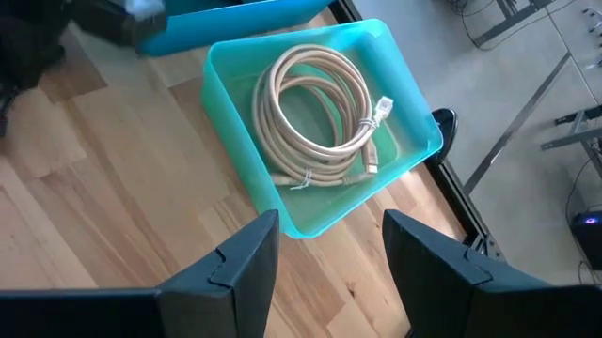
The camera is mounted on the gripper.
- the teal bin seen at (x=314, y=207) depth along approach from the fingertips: 214mm.
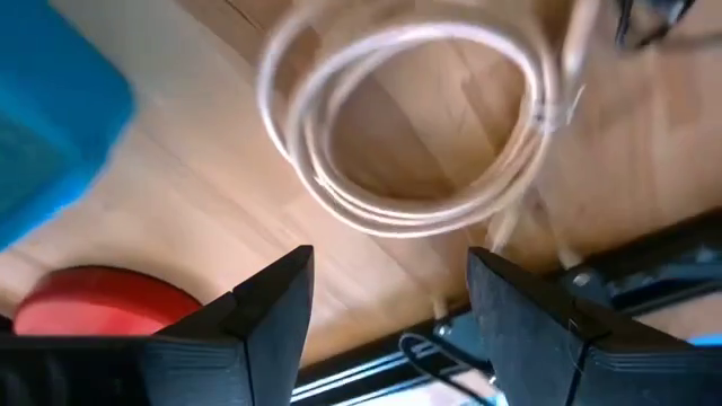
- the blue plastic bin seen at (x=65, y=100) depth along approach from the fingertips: 52mm.
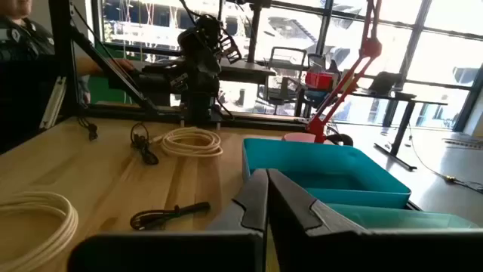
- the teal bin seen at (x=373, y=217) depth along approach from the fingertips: 159mm.
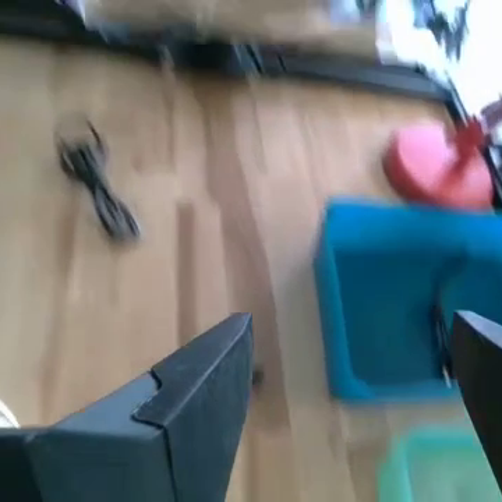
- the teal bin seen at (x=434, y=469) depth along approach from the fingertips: 204mm.
